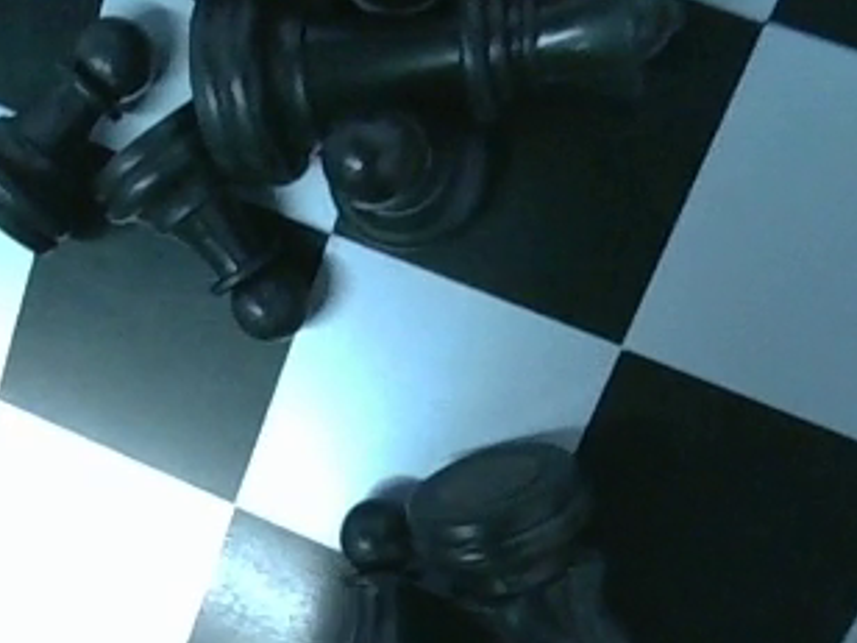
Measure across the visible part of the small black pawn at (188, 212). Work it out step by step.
Real span ≈ 2.3 cm
Endpoints: (134, 143), (285, 336)
Span in the image = √((285 - 134)² + (336 - 143)²) = 245 px
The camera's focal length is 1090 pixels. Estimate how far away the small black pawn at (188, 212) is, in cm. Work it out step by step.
Depth = focal length × real span / span in the image = 1090 × 2.3 / 245 = 10.2 cm
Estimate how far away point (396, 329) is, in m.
0.11
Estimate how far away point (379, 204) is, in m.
0.09
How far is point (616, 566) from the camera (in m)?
0.11
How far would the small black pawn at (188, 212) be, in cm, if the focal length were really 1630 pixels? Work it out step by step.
Depth = focal length × real span / span in the image = 1630 × 2.3 / 245 = 15.3 cm
